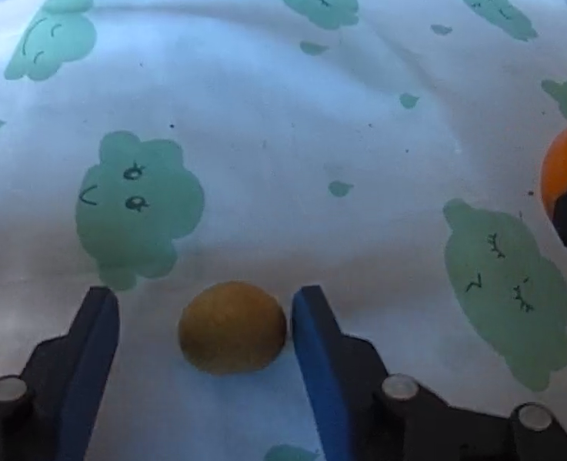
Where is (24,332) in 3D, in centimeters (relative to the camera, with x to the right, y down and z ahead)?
(-7.5, 3.2, 12.3)

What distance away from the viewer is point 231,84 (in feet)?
0.62

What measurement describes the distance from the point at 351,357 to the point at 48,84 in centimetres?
18.0

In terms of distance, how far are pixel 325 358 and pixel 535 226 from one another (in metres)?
0.11

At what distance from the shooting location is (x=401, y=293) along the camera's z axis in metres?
0.14

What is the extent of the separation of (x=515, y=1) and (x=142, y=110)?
0.827 feet

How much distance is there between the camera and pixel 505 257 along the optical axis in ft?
0.49

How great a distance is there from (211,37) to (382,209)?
116mm

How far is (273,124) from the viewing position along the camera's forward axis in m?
0.18

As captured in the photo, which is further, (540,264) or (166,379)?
(540,264)

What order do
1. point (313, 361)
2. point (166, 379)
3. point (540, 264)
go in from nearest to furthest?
point (313, 361) → point (166, 379) → point (540, 264)

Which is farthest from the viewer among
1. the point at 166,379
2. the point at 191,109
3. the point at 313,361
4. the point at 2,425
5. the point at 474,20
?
the point at 474,20

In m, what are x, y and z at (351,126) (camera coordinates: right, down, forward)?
(0.027, -0.040, 0.180)

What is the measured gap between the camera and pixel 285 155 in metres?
0.17

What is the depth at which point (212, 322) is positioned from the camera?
11.3 cm

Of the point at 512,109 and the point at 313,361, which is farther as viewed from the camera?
the point at 512,109

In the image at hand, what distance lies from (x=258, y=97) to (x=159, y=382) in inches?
4.63

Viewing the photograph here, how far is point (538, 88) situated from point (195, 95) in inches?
6.68

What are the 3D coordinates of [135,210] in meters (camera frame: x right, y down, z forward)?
(-0.049, -0.006, 0.150)

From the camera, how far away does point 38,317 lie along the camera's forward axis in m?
0.13

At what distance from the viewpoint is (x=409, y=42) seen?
21.8 cm

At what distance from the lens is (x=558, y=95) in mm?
203
